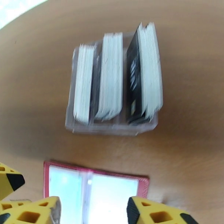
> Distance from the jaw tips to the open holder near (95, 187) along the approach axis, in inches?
3.1 inches ahead.
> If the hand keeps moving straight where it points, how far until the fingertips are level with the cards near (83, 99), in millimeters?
95 millimeters more.
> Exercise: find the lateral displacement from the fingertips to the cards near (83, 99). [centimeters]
For the cards near (83, 99): 2.0 centimeters to the left.
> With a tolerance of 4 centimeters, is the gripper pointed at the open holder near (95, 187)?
nope
